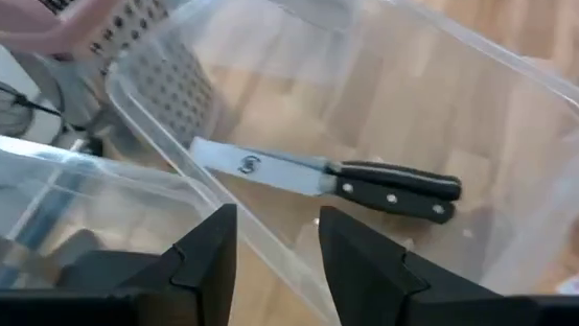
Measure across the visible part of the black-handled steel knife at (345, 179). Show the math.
Real size ≈ 23.4 cm
Edge pixels: (190, 148), (450, 201)
Size in pixels = √((450 − 190)² + (201 − 148)²) = 265 px
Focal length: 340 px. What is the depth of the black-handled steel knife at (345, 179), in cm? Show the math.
Distance = focal length × real size / size in pixels = 340 × 23.4 / 265 = 30.0 cm
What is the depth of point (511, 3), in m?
0.424
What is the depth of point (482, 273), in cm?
28.2
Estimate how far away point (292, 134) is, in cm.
38.2
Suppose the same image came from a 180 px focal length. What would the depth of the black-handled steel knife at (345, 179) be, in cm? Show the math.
Distance = focal length × real size / size in pixels = 180 × 23.4 / 265 = 15.9 cm
